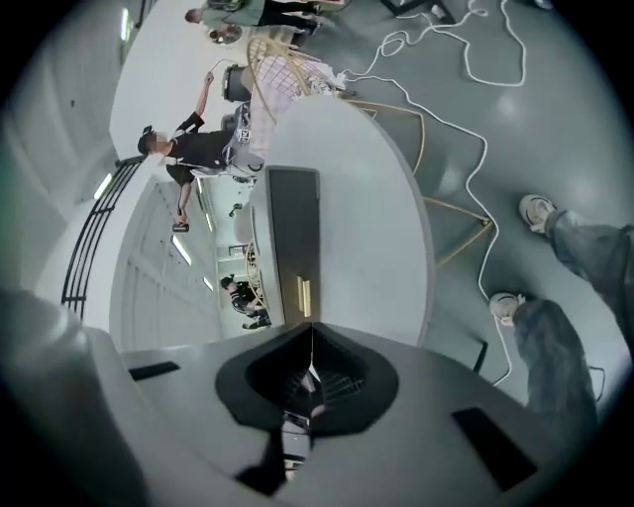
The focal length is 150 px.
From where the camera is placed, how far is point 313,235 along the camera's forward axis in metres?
0.146

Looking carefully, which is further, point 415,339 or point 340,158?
point 340,158

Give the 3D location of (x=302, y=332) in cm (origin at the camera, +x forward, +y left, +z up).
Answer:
(9.4, 0.9, -5.5)

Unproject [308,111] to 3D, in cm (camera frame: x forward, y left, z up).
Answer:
(12.3, 0.7, 14.7)

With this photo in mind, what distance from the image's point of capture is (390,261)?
7.9 centimetres

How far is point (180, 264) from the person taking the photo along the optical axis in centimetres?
315.4

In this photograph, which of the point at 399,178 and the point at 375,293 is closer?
the point at 399,178

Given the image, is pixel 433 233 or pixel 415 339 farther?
pixel 433 233

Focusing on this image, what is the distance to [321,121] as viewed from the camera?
10.8 centimetres

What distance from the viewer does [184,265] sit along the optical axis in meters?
3.356

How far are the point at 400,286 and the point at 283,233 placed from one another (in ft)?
0.333

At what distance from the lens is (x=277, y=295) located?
0.473 feet

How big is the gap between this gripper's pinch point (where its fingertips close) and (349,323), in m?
0.038

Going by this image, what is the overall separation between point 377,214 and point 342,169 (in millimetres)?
46

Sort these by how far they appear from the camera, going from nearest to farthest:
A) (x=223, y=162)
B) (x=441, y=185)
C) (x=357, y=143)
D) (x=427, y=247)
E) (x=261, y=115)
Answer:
(x=427, y=247) < (x=357, y=143) < (x=441, y=185) < (x=261, y=115) < (x=223, y=162)

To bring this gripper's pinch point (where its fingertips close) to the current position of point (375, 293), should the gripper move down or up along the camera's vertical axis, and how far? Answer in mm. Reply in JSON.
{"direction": "up", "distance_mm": 26}

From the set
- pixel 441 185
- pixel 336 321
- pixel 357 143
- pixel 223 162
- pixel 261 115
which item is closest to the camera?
pixel 357 143

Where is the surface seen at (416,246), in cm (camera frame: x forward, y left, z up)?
(6.5, -4.9, 0.3)

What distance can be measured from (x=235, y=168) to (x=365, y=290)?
143.9 centimetres

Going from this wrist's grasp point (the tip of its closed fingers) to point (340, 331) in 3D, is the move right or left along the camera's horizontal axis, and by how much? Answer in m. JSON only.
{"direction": "right", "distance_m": 0.023}

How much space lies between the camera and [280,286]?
14.3 centimetres

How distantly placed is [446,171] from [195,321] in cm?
544.8

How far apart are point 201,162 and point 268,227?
4.715ft

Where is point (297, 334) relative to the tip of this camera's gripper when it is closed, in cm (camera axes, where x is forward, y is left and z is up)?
(-1.7, 0.5, -0.1)

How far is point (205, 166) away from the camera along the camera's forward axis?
1.022 metres

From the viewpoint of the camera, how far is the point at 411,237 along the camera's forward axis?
6.6 centimetres

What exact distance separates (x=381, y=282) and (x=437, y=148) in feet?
2.529
